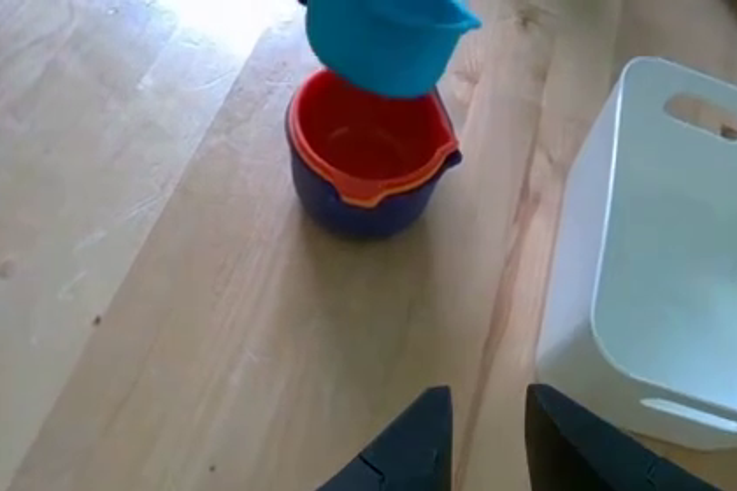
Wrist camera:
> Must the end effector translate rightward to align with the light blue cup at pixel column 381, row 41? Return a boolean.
False
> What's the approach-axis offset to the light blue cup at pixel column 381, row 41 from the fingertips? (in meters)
0.159 m along the approach axis.
